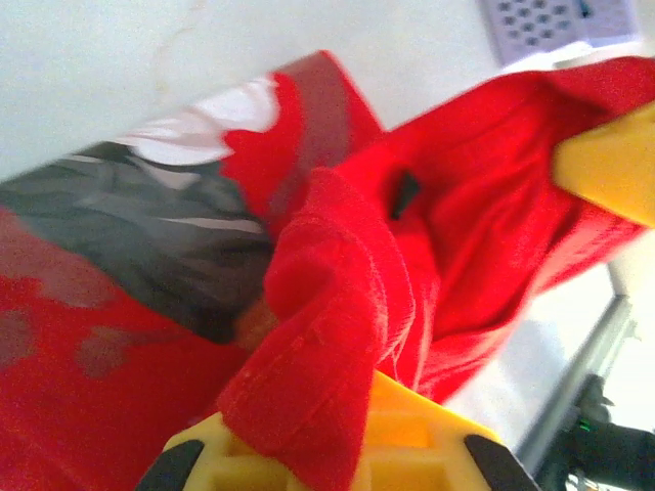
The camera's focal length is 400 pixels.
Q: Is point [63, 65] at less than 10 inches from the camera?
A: yes
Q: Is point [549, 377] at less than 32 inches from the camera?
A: yes
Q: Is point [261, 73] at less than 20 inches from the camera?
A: yes
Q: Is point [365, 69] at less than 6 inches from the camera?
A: no
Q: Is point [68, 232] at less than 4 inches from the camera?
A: no
